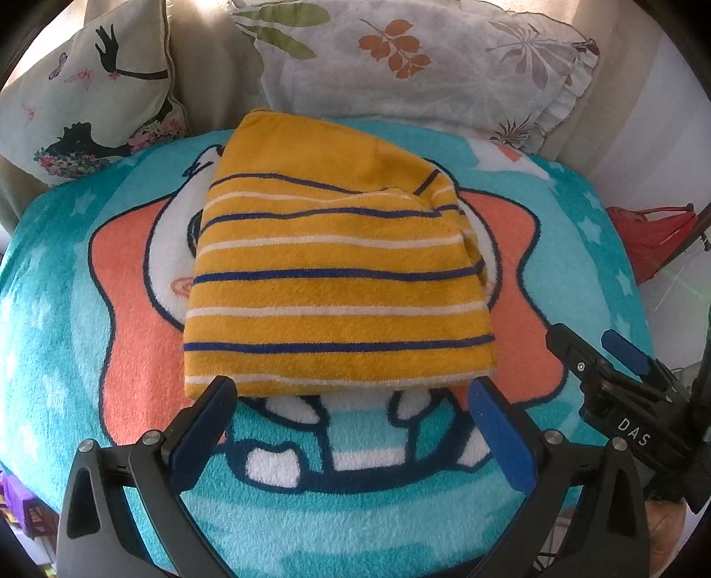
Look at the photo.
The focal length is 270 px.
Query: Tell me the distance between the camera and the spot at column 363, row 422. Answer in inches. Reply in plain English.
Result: Looks like 6.9 in.
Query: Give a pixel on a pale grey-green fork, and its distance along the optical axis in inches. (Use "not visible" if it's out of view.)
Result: not visible
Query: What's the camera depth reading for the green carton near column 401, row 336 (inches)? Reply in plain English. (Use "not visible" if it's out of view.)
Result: not visible
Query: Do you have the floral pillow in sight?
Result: yes
